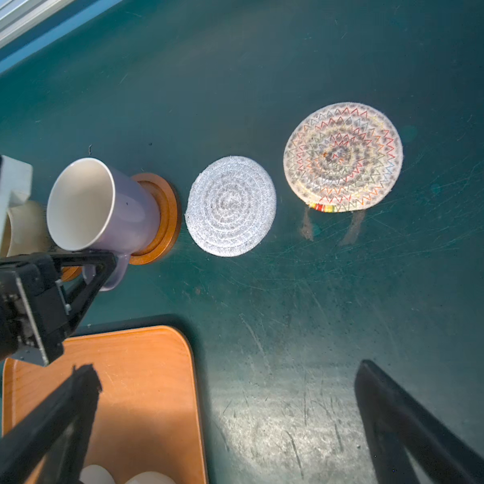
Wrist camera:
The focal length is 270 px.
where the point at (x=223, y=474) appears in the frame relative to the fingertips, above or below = below
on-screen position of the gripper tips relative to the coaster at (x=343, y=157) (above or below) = below
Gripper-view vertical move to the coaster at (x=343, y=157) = up
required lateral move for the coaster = right
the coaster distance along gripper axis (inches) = 7.9
